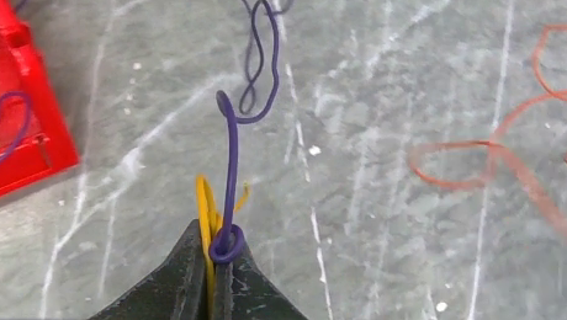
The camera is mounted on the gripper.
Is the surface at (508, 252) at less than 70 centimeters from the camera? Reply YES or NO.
YES
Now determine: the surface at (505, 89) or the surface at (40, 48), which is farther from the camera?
the surface at (505, 89)
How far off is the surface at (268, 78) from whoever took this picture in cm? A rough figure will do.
36 centimeters
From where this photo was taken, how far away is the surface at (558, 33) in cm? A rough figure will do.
45 centimeters
